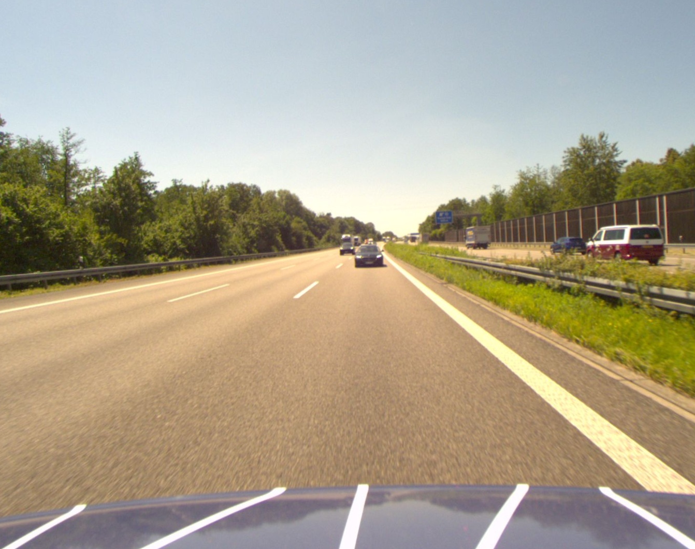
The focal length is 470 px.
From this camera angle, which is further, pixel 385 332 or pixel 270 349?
pixel 385 332

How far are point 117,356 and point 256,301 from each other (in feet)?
22.0

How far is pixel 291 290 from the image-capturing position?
17185 mm

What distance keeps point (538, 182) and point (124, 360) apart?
249 feet

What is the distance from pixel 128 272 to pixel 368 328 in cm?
2590

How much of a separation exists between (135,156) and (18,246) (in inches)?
1836

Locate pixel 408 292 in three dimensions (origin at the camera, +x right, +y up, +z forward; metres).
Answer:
(1.96, -0.57, 15.04)

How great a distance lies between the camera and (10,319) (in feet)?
40.4

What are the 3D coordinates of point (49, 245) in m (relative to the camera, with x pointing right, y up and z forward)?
(-16.07, 1.60, 26.05)

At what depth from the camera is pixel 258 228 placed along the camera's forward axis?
67518mm

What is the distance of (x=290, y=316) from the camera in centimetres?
1106

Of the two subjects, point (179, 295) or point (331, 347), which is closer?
point (331, 347)

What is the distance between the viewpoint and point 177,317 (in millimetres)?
11478

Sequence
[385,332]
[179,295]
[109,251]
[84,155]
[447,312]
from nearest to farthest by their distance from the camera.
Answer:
[385,332]
[447,312]
[179,295]
[109,251]
[84,155]

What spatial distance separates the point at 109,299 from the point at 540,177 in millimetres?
70363

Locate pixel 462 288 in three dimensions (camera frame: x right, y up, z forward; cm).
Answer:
(370, -44, 1497)

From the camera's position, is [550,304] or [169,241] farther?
[169,241]

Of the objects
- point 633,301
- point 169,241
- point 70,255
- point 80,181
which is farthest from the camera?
point 80,181

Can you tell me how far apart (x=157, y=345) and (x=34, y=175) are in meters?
62.8

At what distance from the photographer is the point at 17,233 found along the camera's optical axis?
74.2 ft

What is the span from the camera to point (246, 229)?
6499 cm

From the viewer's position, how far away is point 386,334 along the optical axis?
8.64 m

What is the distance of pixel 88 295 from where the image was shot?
17965 millimetres
